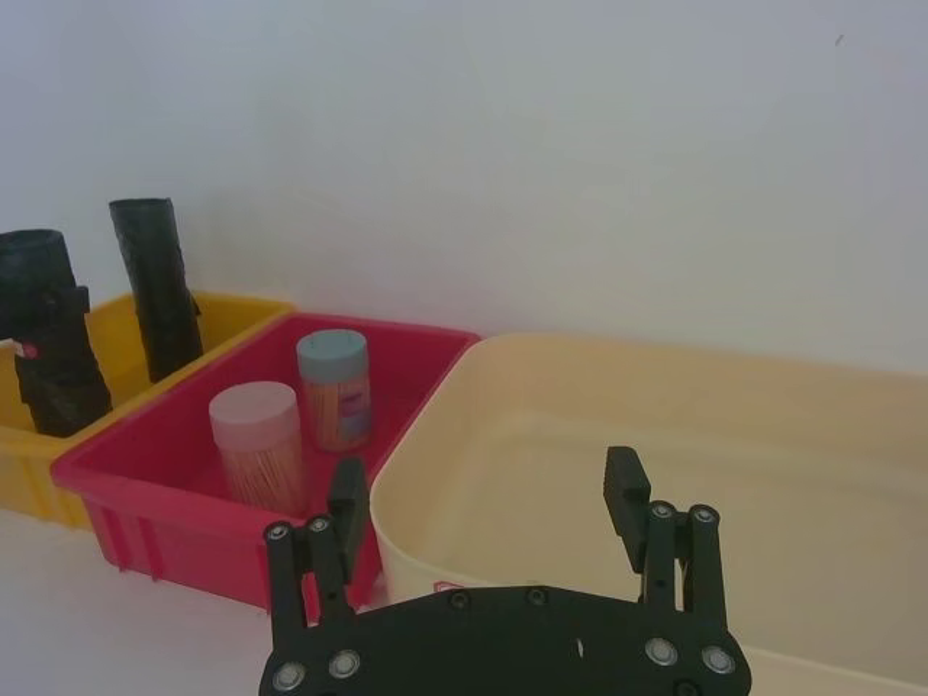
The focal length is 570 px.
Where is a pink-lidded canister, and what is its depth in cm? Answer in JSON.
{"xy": [255, 413], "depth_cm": 32.0}
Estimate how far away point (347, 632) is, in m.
0.108
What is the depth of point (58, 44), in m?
0.492
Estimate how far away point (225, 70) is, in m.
0.453
